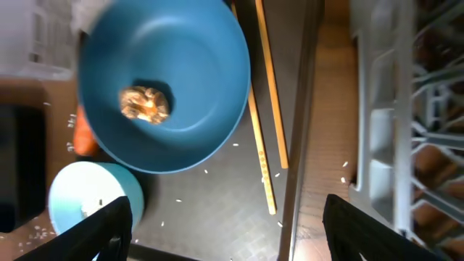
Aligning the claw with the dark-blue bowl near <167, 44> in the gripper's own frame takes 8 centimeters left and 5 centimeters up.
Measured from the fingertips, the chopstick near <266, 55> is 21 centimeters away.
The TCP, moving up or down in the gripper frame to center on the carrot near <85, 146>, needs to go 7 centimeters down.
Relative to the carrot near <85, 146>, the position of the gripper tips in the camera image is lower.
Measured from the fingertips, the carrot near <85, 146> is 28 centimeters away.
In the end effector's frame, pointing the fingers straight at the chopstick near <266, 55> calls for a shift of 4 centimeters right and 4 centimeters up.
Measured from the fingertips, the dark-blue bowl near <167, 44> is 25 centimeters away.
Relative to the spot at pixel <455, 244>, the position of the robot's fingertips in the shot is higher.
